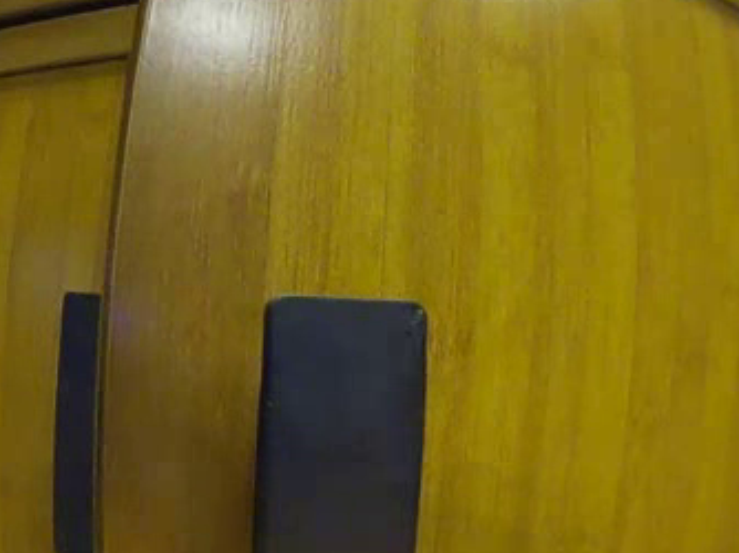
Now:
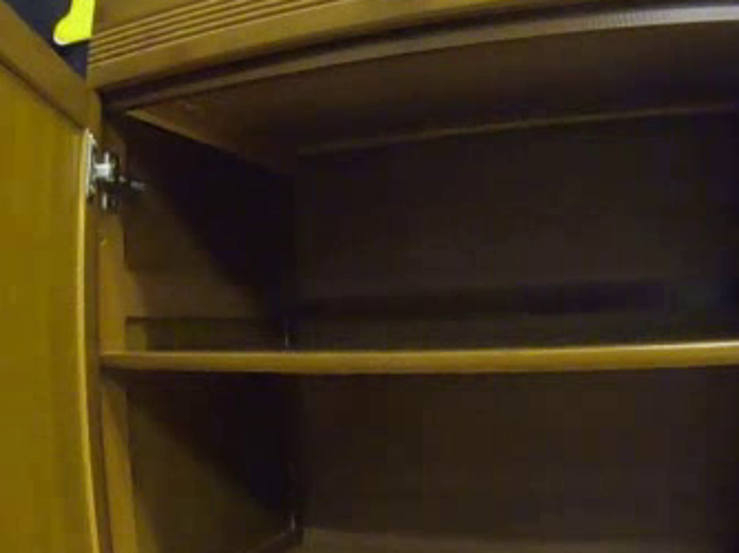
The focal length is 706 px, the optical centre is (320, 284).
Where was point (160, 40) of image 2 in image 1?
out of view
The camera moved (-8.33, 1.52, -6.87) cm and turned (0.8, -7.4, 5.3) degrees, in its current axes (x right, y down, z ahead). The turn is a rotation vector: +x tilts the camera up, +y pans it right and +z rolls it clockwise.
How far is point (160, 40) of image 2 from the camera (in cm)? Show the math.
In image 1: out of view, so can't triangulate
Depth by eye ≈ 49.9 cm
